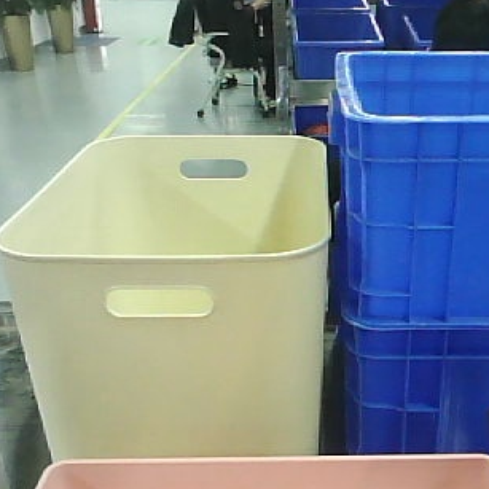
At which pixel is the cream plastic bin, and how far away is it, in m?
(171, 298), 0.948 m
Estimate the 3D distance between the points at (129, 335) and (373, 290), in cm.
18.7
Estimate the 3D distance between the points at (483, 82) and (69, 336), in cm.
50.5
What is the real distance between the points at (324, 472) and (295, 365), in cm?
9.1
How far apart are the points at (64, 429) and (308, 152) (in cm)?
41.2
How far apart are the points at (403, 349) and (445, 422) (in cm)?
8.1
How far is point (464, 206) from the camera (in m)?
0.568
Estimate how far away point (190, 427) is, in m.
0.624
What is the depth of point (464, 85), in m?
0.823
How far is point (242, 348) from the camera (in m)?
0.591
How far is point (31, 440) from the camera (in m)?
0.766
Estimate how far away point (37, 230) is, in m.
0.666
